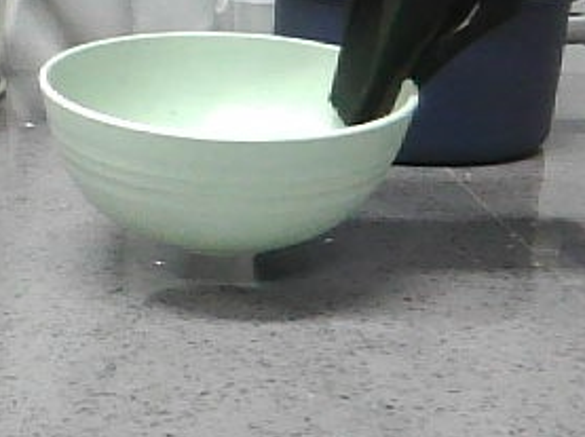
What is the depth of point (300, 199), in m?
0.331
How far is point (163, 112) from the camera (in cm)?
43.6
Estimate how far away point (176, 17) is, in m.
0.806
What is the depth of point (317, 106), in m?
0.419
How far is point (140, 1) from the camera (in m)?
0.805
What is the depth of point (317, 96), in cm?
42.0
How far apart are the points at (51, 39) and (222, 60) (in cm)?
48.8
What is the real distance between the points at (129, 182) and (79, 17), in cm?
56.8
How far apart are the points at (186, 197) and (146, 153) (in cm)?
1.9
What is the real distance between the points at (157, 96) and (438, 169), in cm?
18.0
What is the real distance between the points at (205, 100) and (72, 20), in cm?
46.0
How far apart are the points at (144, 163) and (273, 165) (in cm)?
4.0
